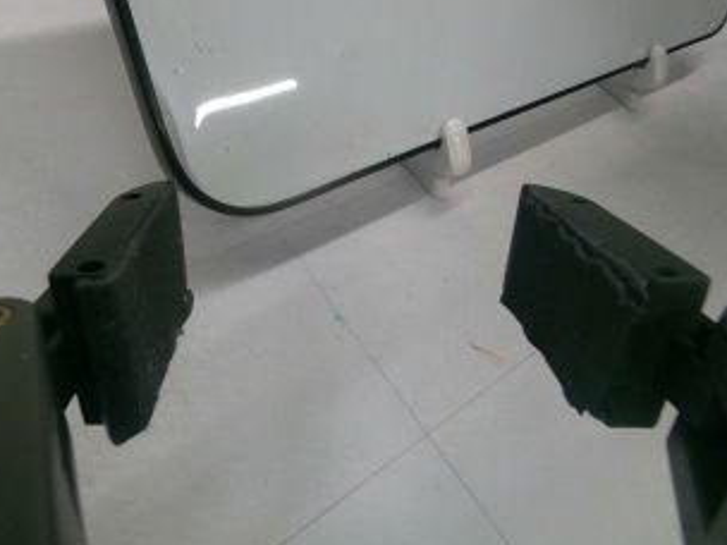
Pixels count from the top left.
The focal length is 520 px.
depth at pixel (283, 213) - 203 millimetres
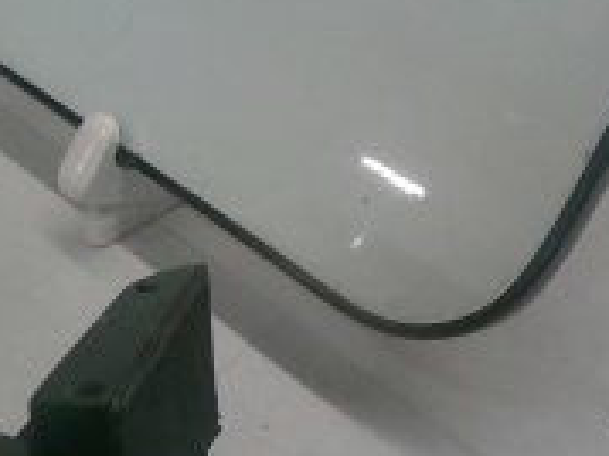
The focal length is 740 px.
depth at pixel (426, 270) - 147 millimetres
